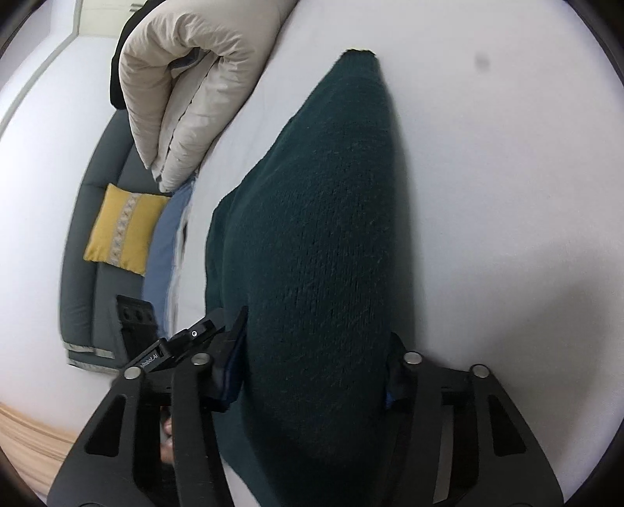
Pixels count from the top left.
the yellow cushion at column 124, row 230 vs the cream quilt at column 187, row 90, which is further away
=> the yellow cushion
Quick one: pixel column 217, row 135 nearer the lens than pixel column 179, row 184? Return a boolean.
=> true
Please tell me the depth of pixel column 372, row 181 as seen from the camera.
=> 9.4 cm
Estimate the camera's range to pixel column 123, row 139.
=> 101.3 cm
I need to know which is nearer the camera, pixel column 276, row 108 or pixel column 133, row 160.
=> pixel column 276, row 108
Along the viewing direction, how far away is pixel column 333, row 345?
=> 7.9 cm
